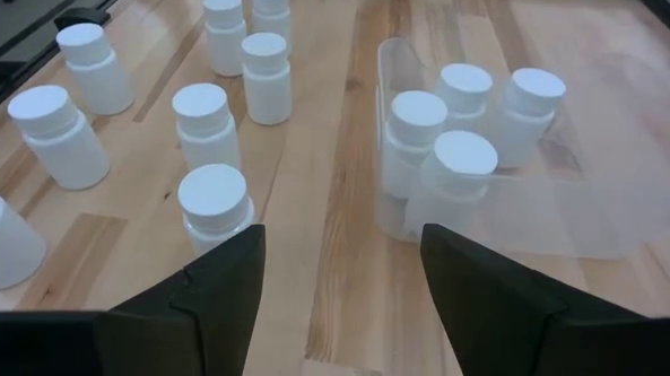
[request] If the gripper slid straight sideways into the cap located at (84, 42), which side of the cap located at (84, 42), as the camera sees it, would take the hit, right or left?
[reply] right
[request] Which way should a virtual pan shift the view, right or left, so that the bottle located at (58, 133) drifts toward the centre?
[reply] left
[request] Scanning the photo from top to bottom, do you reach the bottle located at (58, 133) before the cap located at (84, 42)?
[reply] no
